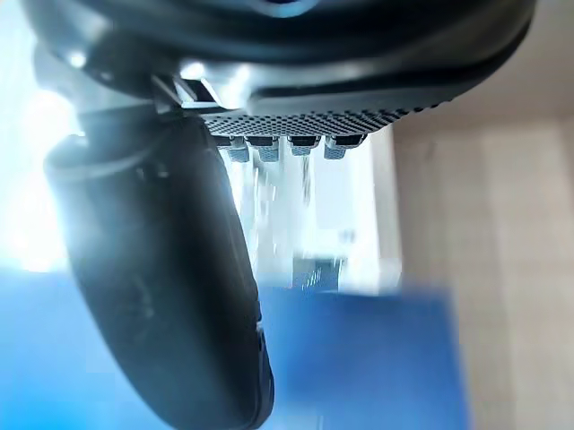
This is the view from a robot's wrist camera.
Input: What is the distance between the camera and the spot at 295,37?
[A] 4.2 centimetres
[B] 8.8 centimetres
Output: [A]
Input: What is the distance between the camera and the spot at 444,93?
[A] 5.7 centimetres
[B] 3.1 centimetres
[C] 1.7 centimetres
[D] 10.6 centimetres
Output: [A]
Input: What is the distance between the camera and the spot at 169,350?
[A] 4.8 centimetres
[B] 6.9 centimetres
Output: [B]
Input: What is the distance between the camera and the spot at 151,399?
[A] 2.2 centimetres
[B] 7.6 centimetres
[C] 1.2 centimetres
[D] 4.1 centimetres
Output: [B]
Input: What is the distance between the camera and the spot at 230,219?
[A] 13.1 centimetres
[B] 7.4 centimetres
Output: [B]
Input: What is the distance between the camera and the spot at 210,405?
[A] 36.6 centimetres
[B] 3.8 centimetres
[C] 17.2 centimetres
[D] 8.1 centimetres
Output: [D]
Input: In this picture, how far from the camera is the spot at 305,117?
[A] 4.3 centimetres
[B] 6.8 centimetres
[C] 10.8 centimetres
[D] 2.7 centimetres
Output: [B]
